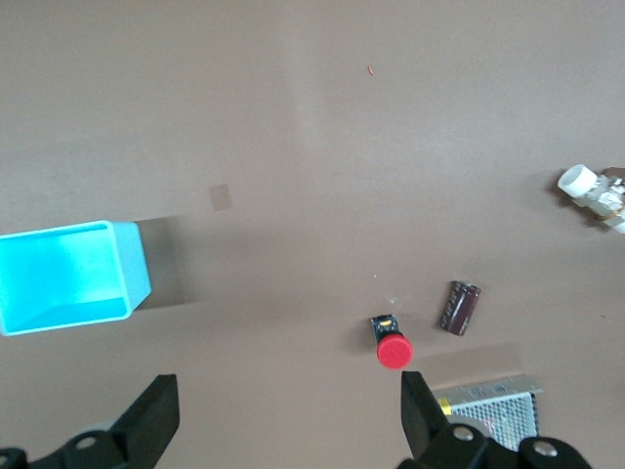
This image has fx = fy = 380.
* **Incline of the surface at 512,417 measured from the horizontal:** 2°
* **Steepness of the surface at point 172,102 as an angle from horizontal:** 0°
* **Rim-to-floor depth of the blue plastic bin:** 0.067 m
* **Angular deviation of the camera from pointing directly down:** 7°
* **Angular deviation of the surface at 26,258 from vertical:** 3°
